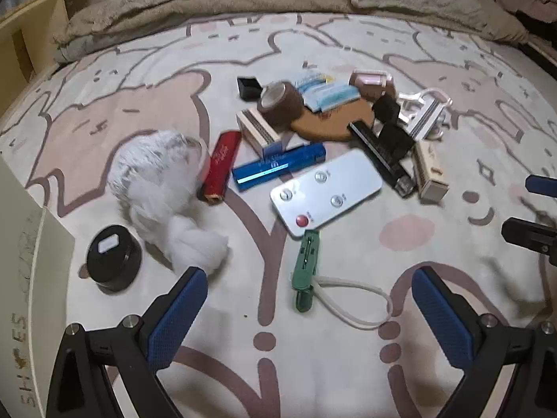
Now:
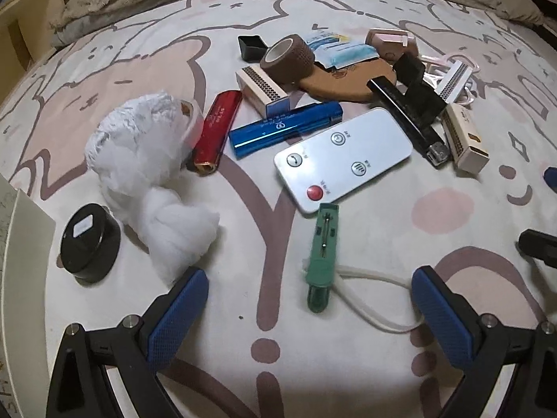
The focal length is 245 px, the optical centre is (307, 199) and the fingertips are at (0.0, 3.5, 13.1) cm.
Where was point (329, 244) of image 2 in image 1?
[309, 260]
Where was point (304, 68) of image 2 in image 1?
[295, 112]
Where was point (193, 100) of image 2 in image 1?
[200, 139]
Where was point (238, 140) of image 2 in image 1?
[240, 176]
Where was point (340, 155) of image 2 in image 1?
[322, 191]
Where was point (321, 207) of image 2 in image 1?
[305, 232]
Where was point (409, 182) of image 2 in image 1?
[379, 210]
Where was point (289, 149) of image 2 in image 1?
[282, 186]
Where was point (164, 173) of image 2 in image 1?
[184, 204]
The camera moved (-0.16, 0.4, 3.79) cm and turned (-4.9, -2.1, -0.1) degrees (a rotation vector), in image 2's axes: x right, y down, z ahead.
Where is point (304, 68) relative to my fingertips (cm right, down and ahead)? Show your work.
Same point in image 1: (295, 112)
Lens distortion: too large to triangulate
Depth by eye ~ 18.1 cm
Right of the camera ~ -0.2 cm
Down from the camera ~ -10.8 cm
Offset = (right, down, depth) - fingertips = (-0.2, -10.8, 18.1) - (0.0, 3.5, 13.1) = (-0.2, -14.3, 5.0) cm
If I closed now, would that point be between the fingertips? no
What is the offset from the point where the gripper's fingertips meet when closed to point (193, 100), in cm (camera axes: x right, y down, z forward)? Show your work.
Same point in image 1: (200, 139)
Lens distortion: too large to triangulate
Depth by eye ~ 16.5 cm
Right of the camera ~ -8.9 cm
Down from the camera ~ -7.7 cm
Offset = (right, down, depth) - fingertips = (-8.9, -7.7, 16.5) - (0.0, 3.5, 13.1) = (-8.9, -11.2, 3.4) cm
If I closed now, would that point be between the fingertips? no
